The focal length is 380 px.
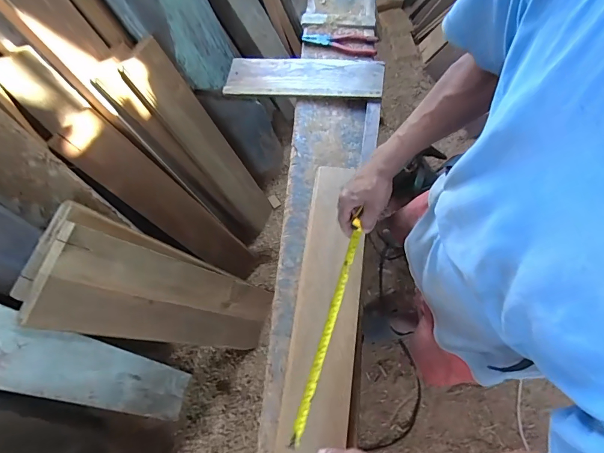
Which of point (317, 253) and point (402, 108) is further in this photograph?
point (402, 108)

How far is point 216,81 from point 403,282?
0.933 metres

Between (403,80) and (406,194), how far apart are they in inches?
23.64

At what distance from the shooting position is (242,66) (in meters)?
1.011

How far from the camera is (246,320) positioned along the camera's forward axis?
114.0 centimetres

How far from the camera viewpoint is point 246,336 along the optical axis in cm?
116.1

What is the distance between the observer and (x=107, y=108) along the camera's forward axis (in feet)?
2.829

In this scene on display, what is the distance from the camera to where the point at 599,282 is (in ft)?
0.730

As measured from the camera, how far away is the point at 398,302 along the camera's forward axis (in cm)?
134.2

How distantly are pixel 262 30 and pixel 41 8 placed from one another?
2.315 ft

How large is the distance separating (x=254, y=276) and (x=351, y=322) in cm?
67.4

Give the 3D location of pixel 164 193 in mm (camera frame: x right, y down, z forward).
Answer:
(-371, -91, 1051)

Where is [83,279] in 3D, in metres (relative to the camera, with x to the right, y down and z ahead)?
(-0.402, 0.097, 0.722)

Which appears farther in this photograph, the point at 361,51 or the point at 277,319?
the point at 361,51

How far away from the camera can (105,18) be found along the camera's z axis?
0.802 m

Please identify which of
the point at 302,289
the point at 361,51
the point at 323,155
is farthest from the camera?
the point at 361,51

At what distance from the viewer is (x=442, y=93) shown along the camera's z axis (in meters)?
0.508

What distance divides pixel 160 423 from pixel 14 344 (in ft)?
1.624

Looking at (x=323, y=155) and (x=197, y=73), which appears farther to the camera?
(x=197, y=73)

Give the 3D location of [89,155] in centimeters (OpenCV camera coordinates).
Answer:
(-47.7, -16.0, 88.3)

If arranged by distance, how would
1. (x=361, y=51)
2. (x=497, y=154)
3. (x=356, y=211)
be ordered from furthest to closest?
(x=361, y=51), (x=356, y=211), (x=497, y=154)

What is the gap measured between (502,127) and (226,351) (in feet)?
3.599

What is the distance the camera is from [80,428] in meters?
0.899
